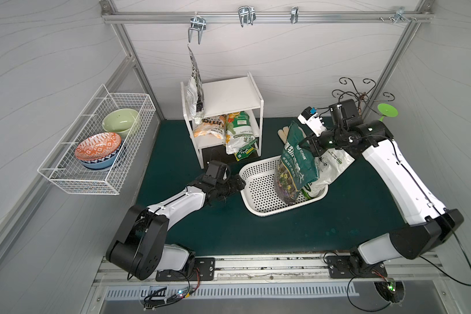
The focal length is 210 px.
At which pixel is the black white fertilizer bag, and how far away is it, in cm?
(195, 104), 68.9 cm
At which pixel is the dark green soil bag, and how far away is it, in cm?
(297, 167), 72.8 cm
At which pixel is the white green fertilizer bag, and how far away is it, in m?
(329, 164), 0.822 m
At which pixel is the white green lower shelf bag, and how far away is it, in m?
(239, 133), 0.893 m
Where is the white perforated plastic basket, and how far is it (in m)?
(256, 181), 0.973 m
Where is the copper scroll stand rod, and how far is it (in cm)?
(348, 90), 90.5 cm
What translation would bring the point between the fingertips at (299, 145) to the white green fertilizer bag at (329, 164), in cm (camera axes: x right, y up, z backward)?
13.4, -7.8, -8.2
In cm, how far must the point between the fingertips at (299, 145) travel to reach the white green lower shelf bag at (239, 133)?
27.2
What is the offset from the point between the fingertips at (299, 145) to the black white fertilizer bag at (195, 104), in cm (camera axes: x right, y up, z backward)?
-35.1, 13.7, 5.2
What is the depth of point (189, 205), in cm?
56.2
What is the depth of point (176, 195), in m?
0.567
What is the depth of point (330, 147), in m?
0.627
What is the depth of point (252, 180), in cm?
97.4
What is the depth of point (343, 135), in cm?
55.3
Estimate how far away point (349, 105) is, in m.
0.561
